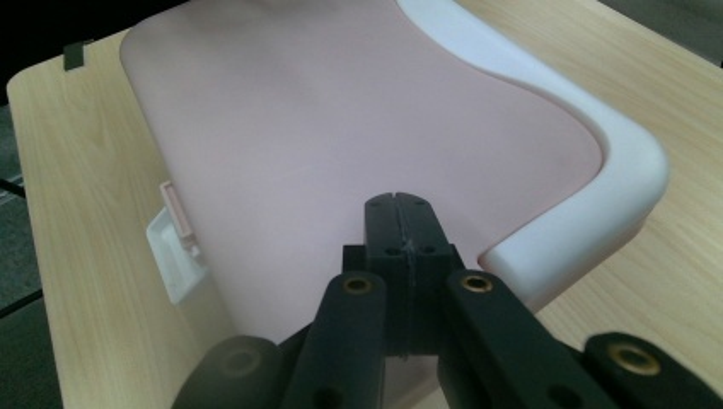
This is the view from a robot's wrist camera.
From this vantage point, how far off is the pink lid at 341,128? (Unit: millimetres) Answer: I'd estimate 148 millimetres.
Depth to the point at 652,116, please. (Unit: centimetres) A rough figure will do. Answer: Estimated at 32 centimetres.
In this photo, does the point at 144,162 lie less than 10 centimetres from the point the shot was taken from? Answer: nope
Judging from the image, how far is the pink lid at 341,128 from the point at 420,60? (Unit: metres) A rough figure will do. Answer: Roughly 0.05 metres in a straight line.
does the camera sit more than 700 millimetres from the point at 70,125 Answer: nope
